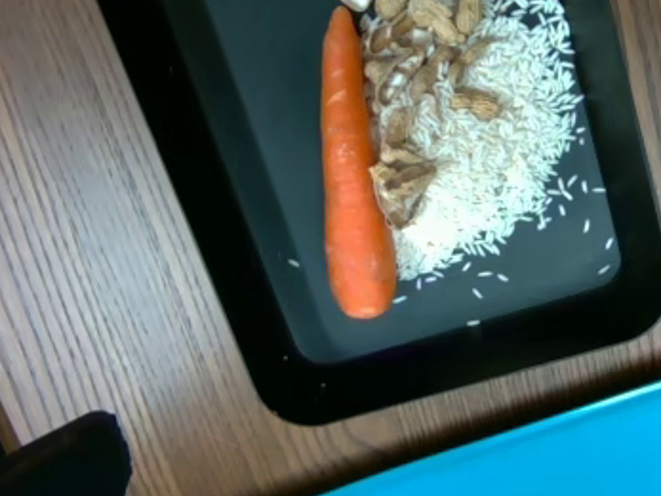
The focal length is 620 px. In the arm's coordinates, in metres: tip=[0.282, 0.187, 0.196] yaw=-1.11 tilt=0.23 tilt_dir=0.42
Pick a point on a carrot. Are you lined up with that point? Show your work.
Carrot: pixel (359, 245)
Going straight down, the gripper lands at: (418, 215)
Offset right in the picture ≈ -0.025 m
Offset up in the picture ≈ -0.012 m
Picture right, in the arm's axes = (cos(yaw), sin(yaw)) = (cos(-1.11), sin(-1.11)) = (0.445, -0.896)
Picture up, in the arm's axes = (-sin(yaw), cos(yaw)) = (0.896, 0.445)
Move = offset right × picture right + offset up × picture up = -0.025 × (0.445, -0.896) + (-0.012) × (0.896, 0.445) = (-0.022, 0.017) m
New position = tip + move = (0.282, 0.187) + (-0.022, 0.017) = (0.260, 0.204) m
Length of the move = √((-0.022)² + 0.017²) = 0.028 m
Lined up (within 0.02 m)? 0.028 ≥ 0.02, so no
